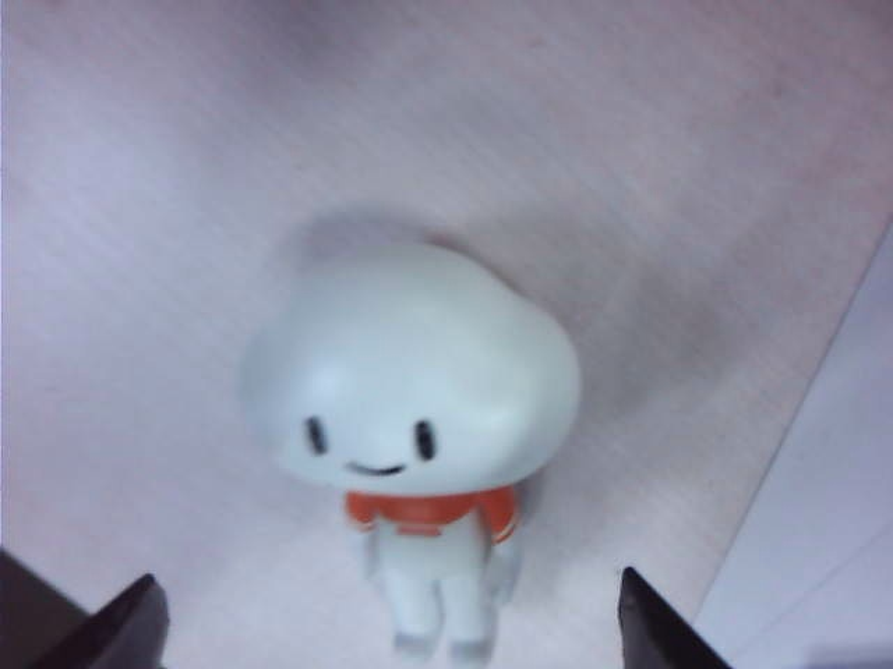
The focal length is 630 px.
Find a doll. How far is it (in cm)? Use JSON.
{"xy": [410, 377], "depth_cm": 9.3}
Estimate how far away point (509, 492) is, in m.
0.121
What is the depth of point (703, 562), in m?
0.133
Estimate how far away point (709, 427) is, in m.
0.124
